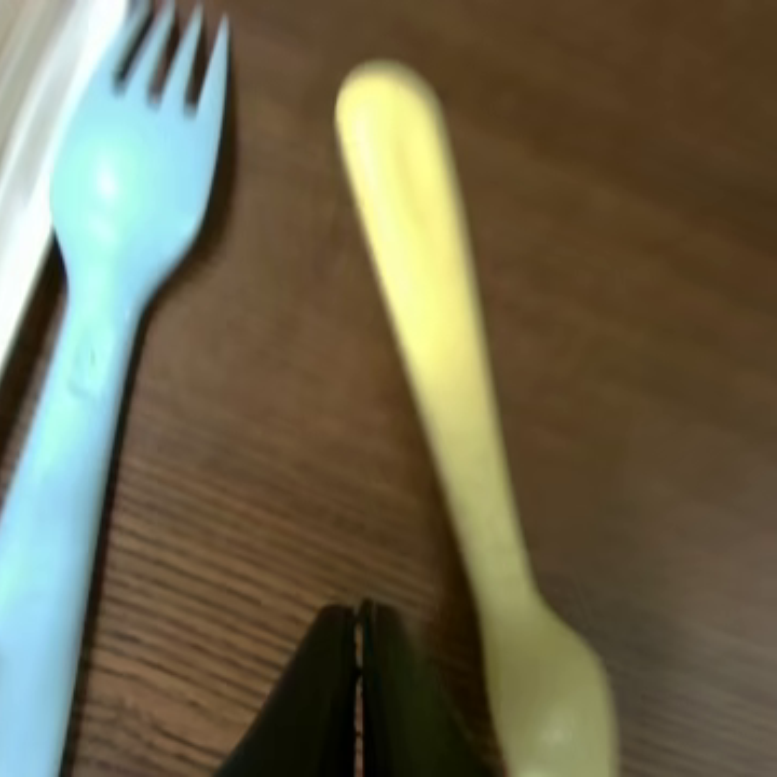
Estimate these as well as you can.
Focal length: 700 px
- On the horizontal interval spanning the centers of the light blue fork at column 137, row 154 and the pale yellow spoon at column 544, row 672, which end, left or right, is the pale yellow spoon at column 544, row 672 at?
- right
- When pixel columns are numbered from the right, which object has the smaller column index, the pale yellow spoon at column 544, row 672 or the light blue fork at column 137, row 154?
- the pale yellow spoon
